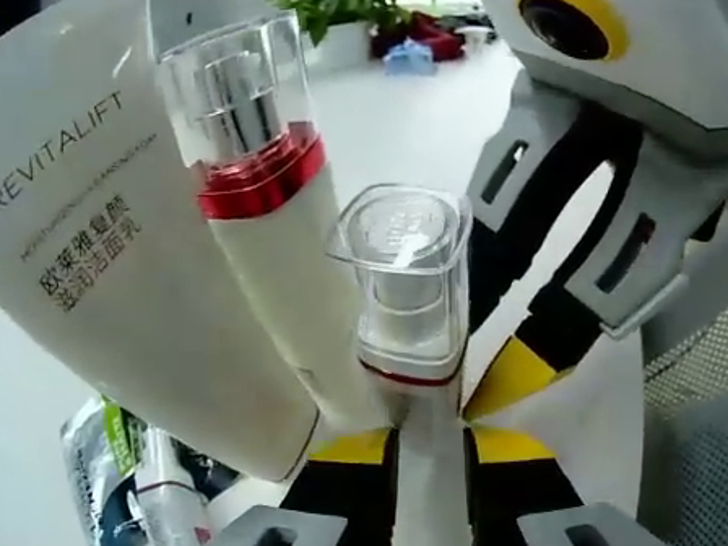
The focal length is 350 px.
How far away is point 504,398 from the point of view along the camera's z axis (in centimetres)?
10.6

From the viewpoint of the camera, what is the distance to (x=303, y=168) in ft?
0.297

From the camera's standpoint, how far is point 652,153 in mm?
69

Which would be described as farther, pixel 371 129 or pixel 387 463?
pixel 371 129

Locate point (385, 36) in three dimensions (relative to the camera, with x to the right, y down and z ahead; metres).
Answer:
(0.032, -0.635, 0.770)

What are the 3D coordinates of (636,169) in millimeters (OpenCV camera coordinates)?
(79, -32, 75)

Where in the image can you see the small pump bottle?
[407, 286]

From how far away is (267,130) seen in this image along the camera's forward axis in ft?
0.273

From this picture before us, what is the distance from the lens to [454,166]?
0.322 m

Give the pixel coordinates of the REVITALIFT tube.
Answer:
(95,241)

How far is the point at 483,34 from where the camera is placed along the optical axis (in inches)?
32.33

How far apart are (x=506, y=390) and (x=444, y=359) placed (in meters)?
0.041

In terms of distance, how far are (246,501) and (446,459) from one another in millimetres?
102

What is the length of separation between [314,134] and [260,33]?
0.122ft

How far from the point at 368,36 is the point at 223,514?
3.225ft

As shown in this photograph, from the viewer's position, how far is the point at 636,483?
0.102 meters

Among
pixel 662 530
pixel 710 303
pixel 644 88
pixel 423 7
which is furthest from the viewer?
pixel 423 7

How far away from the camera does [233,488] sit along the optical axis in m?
0.143

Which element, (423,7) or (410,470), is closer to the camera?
(410,470)
